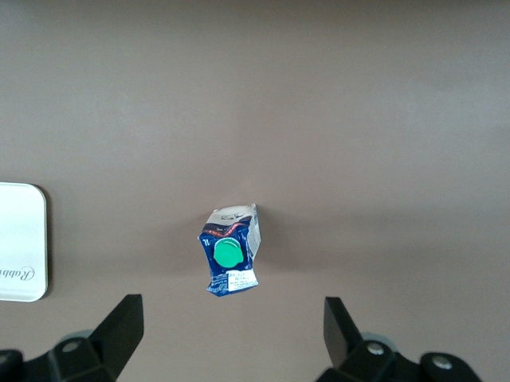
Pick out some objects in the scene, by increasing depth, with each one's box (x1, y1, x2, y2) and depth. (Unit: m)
1. blue milk carton: [198, 204, 261, 297]; 0.357 m
2. white plastic box: [0, 182, 48, 302]; 0.556 m

